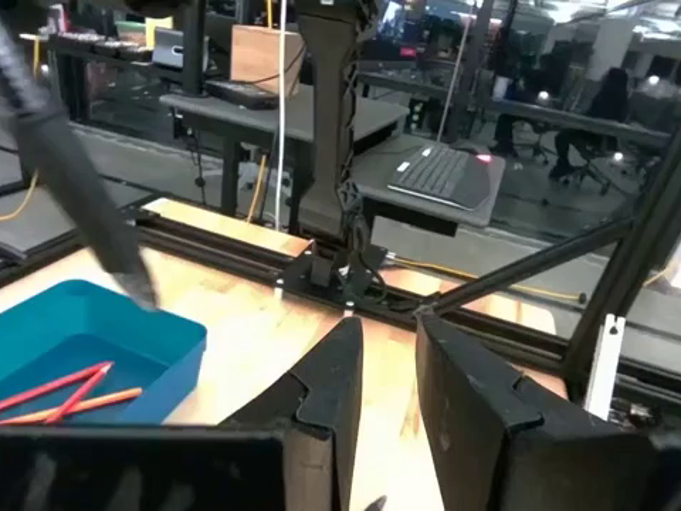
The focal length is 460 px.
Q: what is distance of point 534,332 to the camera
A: Close to 0.65 m.
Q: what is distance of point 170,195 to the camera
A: Close to 2.94 m.
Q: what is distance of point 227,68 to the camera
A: Close to 1.29 m.
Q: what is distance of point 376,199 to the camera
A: Close to 0.94 m.
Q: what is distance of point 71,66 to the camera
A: Close to 3.47 m.
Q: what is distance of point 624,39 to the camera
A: Close to 2.94 m.
